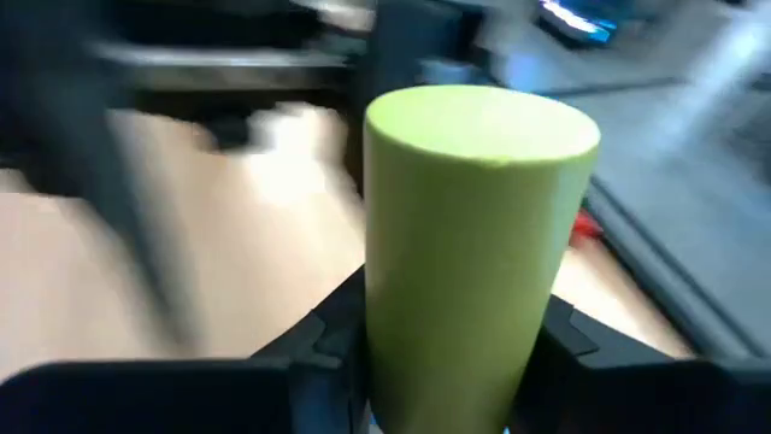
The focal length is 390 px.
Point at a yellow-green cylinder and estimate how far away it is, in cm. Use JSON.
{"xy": [480, 152], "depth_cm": 5.0}
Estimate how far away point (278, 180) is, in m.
0.42
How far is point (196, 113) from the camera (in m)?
0.13
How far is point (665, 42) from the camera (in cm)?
323.1
